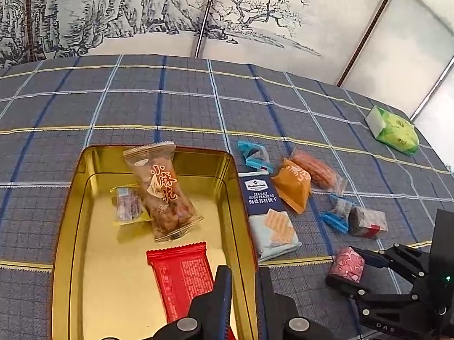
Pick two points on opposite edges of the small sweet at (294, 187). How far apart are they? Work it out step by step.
Actual size ≈ 5.2 cm
Edge pixels: (275, 175), (308, 196)
Size in pixels = √((308 − 275)² + (196 − 175)²) = 39 px
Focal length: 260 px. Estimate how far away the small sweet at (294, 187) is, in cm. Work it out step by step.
Depth = focal length × actual size / size in pixels = 260 × 5.2 / 39 = 34.7 cm
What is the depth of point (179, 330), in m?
0.072
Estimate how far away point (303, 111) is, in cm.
50.8
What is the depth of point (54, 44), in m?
0.442
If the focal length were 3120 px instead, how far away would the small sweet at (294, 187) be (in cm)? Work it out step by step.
Depth = focal length × actual size / size in pixels = 3120 × 5.2 / 39 = 416.0 cm
